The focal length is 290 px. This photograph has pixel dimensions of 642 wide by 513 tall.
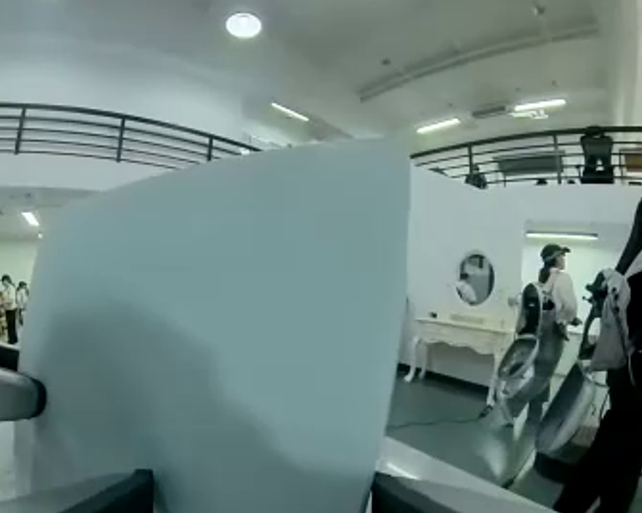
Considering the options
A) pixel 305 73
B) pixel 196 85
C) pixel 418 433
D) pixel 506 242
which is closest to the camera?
pixel 418 433

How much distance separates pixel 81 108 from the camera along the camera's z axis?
342.9 centimetres

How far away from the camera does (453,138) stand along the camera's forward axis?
7.875 metres

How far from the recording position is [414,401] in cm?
249.6

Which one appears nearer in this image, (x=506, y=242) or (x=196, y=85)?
(x=506, y=242)

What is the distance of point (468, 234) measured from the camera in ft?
11.014

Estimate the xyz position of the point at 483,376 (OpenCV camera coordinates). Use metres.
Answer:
(1.802, 1.174, 2.824)

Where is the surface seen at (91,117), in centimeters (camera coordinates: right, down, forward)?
(-323.4, -231.9, 349.5)

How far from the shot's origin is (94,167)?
3448mm

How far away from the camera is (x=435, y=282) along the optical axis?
3484mm

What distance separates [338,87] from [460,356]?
6.758 m

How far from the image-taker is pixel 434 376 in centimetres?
326.3

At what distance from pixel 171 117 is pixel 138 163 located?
1.223 meters

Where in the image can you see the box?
[213, 416]

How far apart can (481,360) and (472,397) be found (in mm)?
400

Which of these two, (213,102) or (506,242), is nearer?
(506,242)

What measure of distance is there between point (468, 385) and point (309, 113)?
6394 millimetres

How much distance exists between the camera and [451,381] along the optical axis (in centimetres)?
313.6
